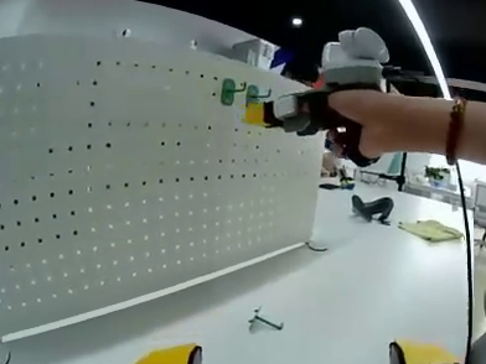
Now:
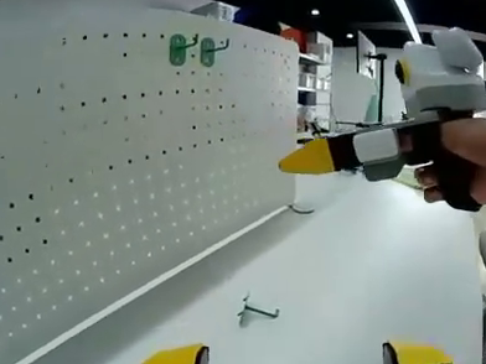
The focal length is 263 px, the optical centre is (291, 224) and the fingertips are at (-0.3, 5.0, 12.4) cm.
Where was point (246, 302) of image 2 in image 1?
[257, 313]
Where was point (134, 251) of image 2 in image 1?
[152, 260]
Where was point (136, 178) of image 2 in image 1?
[165, 197]
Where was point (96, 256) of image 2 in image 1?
[117, 257]
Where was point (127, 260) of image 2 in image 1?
[144, 266]
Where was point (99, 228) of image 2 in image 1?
[125, 233]
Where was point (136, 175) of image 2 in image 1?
[166, 194]
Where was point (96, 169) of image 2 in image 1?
[130, 182]
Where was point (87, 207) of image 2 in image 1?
[118, 213]
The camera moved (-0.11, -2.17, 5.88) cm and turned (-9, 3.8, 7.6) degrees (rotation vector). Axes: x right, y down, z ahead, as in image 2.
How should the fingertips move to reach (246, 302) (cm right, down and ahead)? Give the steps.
In image 1: (257, 313)
Lens distortion: small
Without the rotation = (257, 313) rotated by (9, -3.8, -7.6) degrees = (250, 274)
Disparity in y = 274 - 302 = -28 px
Pixels from centre = 274 - 224 = 50 px
Depth = (focal length * move down - pixels from centre * move ahead) / disparity = (263 * (-2.17) - 50 * 5.88) / (-28) = (-570.71 - 294) / (-28) = -864.71 / (-28) = 30.9 cm
Right of the camera ≈ -5.4 cm
Down from the camera ≈ 9.6 cm
From the fingertips = (right, down, depth) - fingertips = (-5.4, 9.6, 30.9) - (-0.3, 5.0, 12.4) = (-5.1, 4.6, 18.5) cm
Between the fingers? no
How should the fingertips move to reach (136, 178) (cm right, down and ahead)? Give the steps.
In image 1: (165, 197)
Lens distortion: too large to triangulate
Depth ≈ 27.7 cm
Right of the camera ≈ -18.8 cm
Down from the camera ≈ -5.5 cm
From the fingertips = (right, down, depth) - fingertips = (-18.8, -5.5, 27.7) - (-0.3, 5.0, 12.4) = (-18.5, -10.5, 15.3) cm
Between the fingers? no
